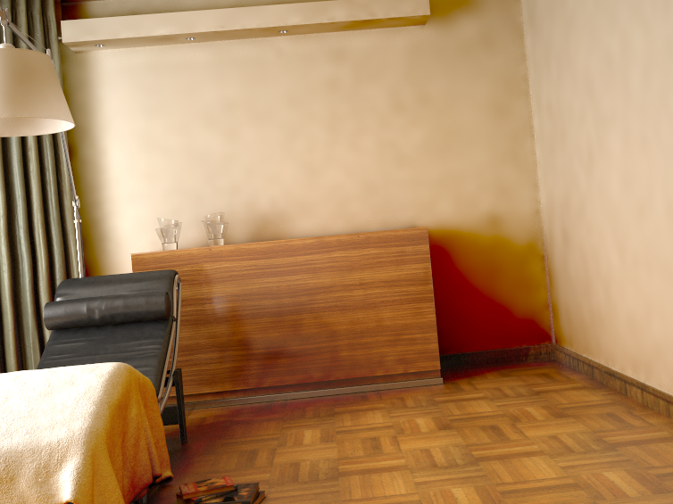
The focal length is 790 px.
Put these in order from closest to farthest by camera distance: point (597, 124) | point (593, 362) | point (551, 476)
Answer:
1. point (551, 476)
2. point (597, 124)
3. point (593, 362)

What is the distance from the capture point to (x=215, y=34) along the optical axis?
4709 millimetres

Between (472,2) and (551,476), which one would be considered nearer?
(551,476)

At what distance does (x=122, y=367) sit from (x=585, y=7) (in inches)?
108

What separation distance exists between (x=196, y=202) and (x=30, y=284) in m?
1.06

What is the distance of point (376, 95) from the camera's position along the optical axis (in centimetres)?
489

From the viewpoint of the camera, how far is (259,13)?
464cm

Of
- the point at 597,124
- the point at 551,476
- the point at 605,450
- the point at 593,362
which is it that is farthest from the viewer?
the point at 593,362

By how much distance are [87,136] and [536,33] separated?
9.21 ft

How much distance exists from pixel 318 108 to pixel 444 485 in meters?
2.79

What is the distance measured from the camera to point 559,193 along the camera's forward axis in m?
4.53

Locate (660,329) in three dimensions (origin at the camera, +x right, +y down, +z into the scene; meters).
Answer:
(1.38, 0.33, 3.32)

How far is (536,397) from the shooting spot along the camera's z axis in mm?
3924

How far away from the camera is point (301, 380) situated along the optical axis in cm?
447

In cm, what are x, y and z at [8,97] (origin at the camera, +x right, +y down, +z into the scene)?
(-117, -55, 284)

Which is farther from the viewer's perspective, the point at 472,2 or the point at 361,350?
the point at 472,2

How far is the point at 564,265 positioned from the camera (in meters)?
4.57

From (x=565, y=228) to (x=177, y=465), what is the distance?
249 cm

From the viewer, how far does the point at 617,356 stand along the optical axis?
386 centimetres

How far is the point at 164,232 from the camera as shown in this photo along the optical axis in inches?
179

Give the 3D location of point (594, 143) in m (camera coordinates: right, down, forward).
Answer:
(1.29, -0.54, 3.86)

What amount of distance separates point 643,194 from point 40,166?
3.28 meters

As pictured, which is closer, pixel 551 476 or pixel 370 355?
pixel 551 476
